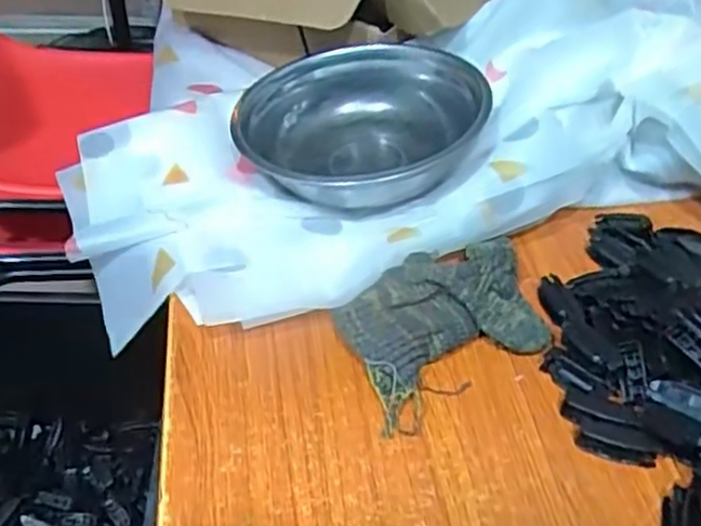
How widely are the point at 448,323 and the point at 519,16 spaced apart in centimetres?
30.9

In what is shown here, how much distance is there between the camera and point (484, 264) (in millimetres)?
501

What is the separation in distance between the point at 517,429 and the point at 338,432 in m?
0.113

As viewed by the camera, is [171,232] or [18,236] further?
[18,236]

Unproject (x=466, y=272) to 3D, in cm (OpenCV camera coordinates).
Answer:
(8.0, 0.6, 49.4)

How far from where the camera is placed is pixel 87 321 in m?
0.875

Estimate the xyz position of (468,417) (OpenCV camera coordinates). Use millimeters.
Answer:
(75, 98, 459)

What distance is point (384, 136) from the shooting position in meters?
0.640

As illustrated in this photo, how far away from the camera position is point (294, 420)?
17.58 inches

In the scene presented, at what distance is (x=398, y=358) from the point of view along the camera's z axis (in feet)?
1.512

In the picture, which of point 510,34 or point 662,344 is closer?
point 662,344

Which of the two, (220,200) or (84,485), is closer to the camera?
(220,200)

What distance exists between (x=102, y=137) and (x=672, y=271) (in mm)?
482

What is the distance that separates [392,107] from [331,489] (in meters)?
0.345

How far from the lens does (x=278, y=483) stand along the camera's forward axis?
16.26 inches

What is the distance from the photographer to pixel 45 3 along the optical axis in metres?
1.753

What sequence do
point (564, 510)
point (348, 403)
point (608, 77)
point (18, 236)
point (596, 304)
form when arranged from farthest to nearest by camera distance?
point (18, 236) → point (608, 77) → point (596, 304) → point (348, 403) → point (564, 510)

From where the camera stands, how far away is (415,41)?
2.110 ft

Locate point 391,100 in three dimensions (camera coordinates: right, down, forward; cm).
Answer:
(3.6, -14.3, 63.5)

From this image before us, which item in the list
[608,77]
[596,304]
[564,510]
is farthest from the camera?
[608,77]

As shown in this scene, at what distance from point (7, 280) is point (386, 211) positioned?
0.547 metres

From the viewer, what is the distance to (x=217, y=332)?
0.483 m

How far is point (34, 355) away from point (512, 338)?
0.662m
